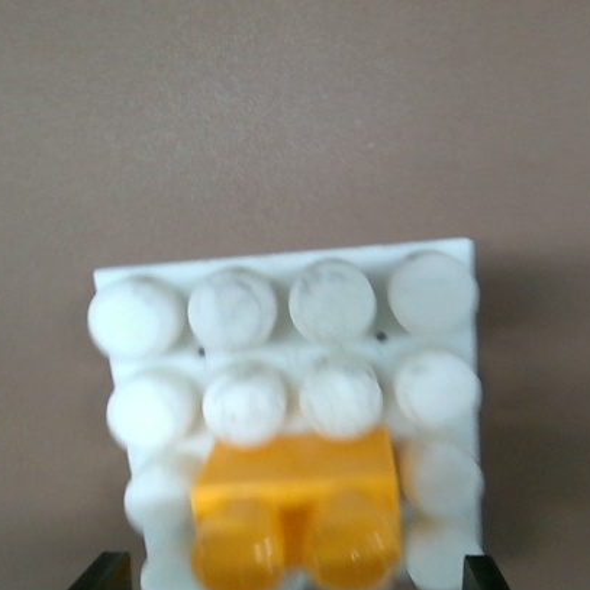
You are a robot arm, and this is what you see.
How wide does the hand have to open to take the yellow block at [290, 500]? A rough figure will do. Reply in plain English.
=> The span of the yellow block at [290, 500] from edge to edge is 0.06 m.
